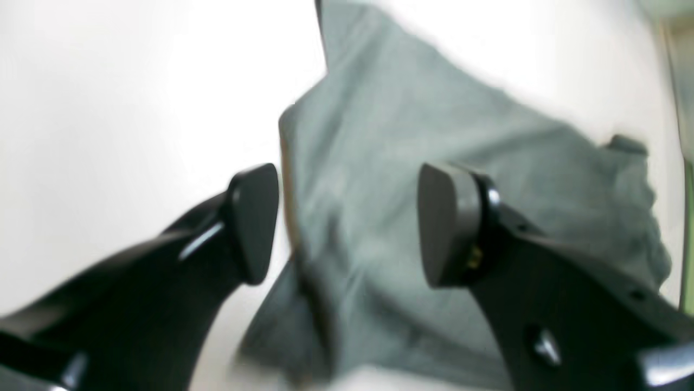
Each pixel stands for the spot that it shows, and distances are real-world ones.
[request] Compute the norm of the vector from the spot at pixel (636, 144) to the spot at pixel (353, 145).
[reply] ~495 mm.
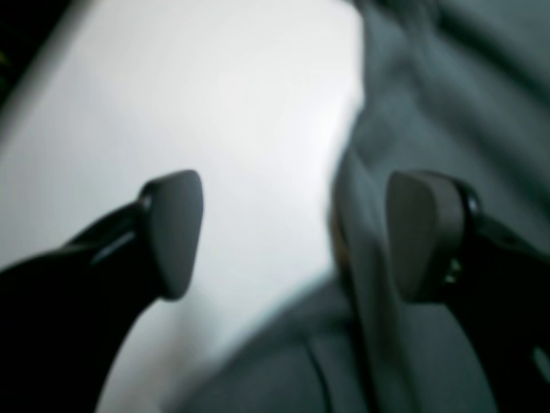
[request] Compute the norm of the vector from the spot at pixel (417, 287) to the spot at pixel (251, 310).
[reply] ~124 mm.
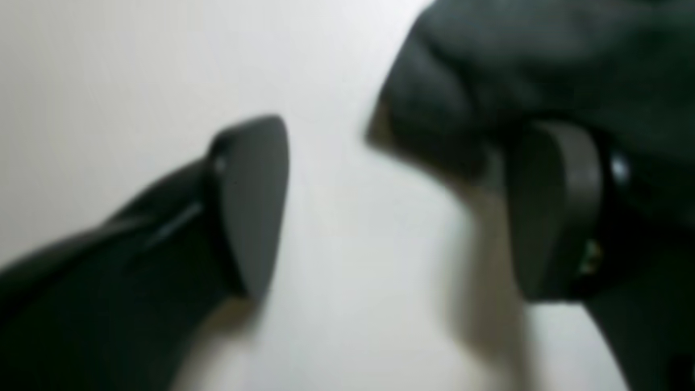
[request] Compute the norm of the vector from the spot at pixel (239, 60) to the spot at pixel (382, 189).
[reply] ~56 mm.
